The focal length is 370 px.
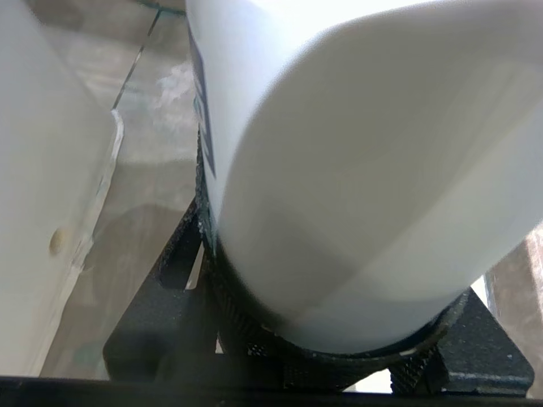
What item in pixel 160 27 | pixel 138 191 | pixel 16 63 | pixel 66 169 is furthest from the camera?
pixel 160 27

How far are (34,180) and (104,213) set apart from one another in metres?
0.09

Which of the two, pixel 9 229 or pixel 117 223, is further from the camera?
pixel 117 223

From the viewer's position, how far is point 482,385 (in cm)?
7.0

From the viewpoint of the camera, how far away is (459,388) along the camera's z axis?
0.228 feet

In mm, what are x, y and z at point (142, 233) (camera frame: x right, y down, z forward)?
(-103, 24, 289)

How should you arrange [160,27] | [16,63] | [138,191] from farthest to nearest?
[160,27] > [138,191] > [16,63]

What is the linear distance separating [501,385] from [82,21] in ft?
1.47

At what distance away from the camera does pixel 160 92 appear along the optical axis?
13.96 inches

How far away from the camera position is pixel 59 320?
9.76 inches

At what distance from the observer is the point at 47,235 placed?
224 mm

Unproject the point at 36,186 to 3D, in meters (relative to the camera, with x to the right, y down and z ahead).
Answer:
(-0.136, -0.010, 0.207)

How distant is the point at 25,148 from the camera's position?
0.19 meters

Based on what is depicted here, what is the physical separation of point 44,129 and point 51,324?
0.432 feet

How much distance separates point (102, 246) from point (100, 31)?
23.6 centimetres

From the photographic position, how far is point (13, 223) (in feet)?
0.63

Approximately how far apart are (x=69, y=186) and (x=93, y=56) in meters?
0.18

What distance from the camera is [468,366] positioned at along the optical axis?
71mm

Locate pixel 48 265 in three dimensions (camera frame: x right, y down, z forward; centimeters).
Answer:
(-14.4, 4.0, 23.0)

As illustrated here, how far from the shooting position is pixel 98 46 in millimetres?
363

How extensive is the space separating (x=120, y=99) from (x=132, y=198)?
107 mm

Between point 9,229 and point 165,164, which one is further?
point 165,164

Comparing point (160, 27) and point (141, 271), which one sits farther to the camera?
point (160, 27)
